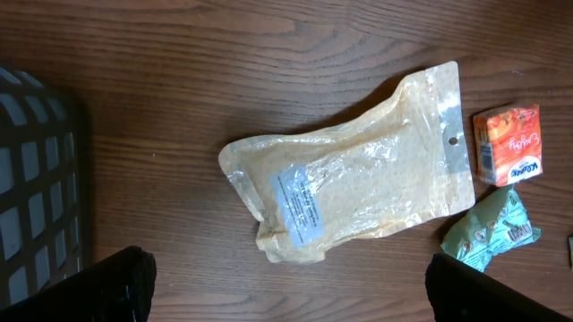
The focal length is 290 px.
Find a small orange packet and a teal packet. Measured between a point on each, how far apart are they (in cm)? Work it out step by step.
Small orange packet: at (506, 125), depth ≈ 27.8 cm
Teal packet: at (492, 231), depth ≈ 29.5 cm
Gap in the image plane ≈ 10.6 cm
Depth gap = 29.5 - 27.8 = 1.7 cm
Straight-line distance = sqrt(gap in the image plane^2 + depth gap^2) = sqrt(10.6^2 + 1.7^2) = 10.7 cm
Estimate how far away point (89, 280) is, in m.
0.07
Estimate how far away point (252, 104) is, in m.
0.27
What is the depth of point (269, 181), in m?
0.25
